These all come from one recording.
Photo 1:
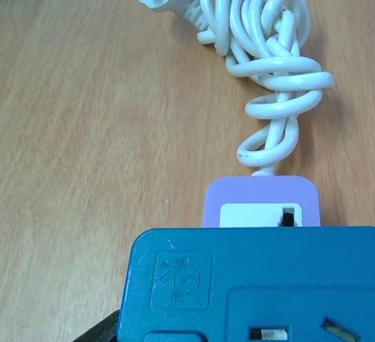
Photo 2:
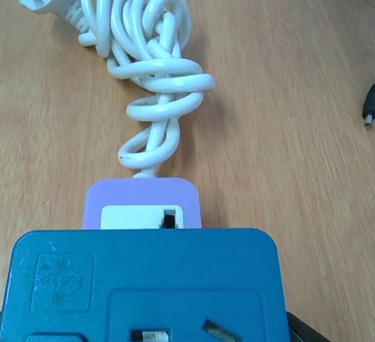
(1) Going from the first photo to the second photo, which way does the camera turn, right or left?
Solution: Right
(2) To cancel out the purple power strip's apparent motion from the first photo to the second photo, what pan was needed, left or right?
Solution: Left
